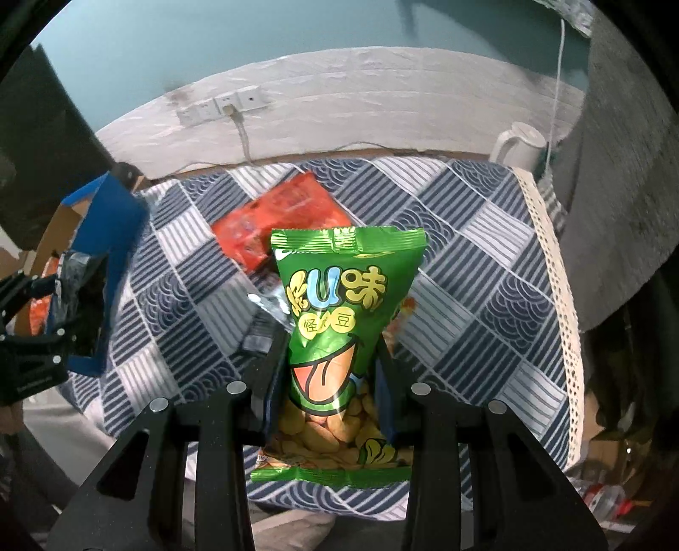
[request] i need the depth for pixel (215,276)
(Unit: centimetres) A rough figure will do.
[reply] about 31 cm
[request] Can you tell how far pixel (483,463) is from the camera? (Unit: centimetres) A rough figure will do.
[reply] about 5 cm
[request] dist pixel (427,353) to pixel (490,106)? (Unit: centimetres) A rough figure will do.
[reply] about 81 cm
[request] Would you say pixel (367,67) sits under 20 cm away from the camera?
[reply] no
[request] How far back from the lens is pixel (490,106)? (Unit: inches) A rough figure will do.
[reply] about 23 in
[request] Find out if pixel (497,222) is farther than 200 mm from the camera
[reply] yes
